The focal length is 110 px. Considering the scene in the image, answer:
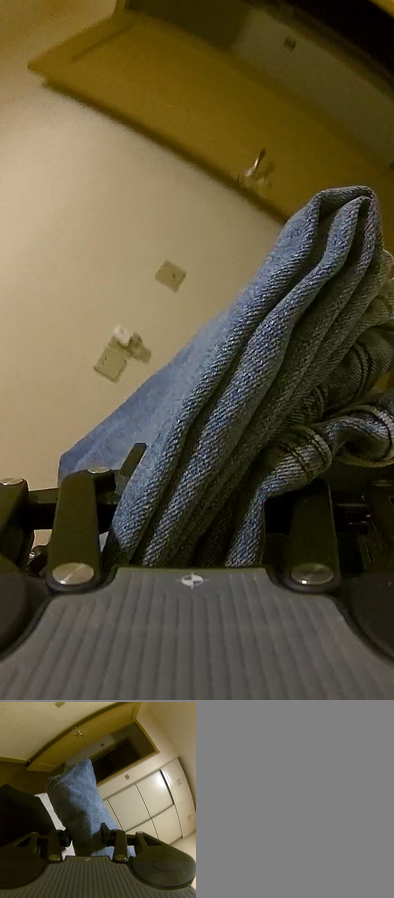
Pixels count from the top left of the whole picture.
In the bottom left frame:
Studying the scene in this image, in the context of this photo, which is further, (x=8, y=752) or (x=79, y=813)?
(x=8, y=752)

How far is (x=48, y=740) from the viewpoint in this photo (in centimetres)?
138.2

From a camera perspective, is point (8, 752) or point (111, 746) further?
point (111, 746)

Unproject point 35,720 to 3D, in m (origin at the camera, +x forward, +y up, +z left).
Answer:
(0.870, 0.879, 0.661)

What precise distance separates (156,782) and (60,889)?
8.134 feet

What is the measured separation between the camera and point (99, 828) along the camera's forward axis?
0.125 m

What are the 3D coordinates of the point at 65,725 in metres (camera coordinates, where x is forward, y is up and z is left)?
(1.282, 1.038, 0.440)

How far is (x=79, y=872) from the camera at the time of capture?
0.051 metres

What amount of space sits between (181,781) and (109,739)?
197.2 centimetres

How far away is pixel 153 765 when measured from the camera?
209.2 cm

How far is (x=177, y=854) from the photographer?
0.056 metres

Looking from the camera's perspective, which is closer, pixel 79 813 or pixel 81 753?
pixel 79 813

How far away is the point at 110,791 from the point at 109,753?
1008mm

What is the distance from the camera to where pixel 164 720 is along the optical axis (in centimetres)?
181.6

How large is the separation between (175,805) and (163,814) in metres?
0.368

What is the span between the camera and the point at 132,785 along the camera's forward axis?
221.3cm

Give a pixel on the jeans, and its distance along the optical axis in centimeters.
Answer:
[77,804], 11.9 centimeters

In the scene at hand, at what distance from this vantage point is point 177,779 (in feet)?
6.709
